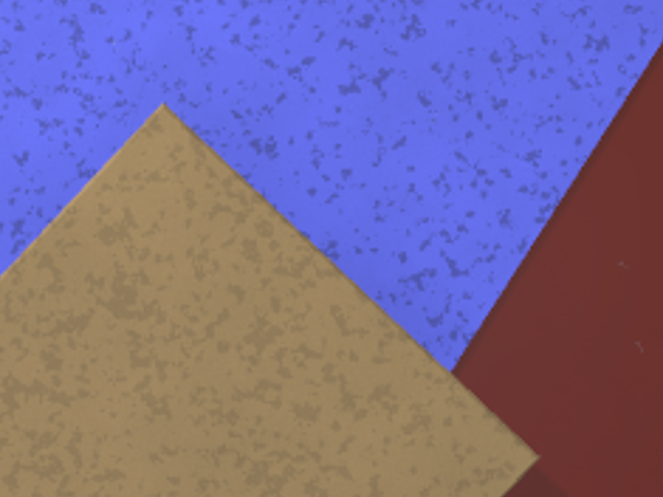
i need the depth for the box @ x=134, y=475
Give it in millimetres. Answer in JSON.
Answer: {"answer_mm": 210}
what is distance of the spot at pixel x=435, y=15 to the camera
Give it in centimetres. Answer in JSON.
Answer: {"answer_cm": 30.2}
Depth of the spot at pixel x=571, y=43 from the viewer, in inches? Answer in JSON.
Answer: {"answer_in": 12.1}
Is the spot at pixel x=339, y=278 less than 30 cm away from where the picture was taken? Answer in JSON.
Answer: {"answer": true}
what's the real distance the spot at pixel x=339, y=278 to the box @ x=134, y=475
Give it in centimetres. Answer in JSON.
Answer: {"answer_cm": 6.1}
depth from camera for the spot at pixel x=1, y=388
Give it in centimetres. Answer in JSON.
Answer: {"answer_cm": 20.6}
